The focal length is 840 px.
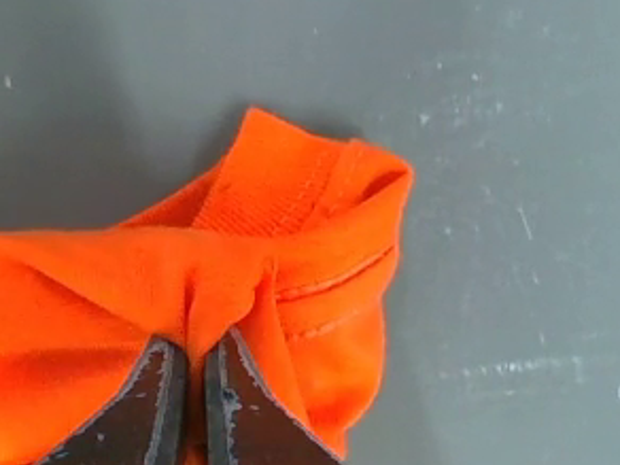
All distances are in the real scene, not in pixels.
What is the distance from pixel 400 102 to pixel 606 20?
0.045m

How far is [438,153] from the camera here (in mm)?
180

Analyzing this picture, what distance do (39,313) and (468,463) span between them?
0.106m

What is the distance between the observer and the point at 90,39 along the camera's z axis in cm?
16.5

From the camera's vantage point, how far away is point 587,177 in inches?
7.28

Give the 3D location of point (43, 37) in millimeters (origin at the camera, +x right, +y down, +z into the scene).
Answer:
(-54, -39, 163)

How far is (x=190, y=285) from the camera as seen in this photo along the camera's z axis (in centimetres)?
14.6

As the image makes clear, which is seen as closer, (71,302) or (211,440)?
(211,440)

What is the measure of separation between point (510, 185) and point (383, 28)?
44mm

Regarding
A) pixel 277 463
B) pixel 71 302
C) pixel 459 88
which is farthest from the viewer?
pixel 459 88

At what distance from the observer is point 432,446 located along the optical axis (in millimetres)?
198

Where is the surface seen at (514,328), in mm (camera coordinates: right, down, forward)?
(45, 21, 192)

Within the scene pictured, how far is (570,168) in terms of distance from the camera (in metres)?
0.184

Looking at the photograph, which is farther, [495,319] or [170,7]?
[495,319]

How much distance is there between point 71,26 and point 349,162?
0.204 ft

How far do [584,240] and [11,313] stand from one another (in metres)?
0.123

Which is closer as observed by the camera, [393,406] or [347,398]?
[347,398]

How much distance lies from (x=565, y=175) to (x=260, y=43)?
0.071 meters

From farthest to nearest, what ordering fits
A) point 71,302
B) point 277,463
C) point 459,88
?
1. point 459,88
2. point 71,302
3. point 277,463

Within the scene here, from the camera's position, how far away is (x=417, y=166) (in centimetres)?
18.0

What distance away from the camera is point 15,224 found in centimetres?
17.2

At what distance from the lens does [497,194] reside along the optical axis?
0.602ft

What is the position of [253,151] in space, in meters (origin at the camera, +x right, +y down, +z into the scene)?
(-0.012, -0.016, 0.168)
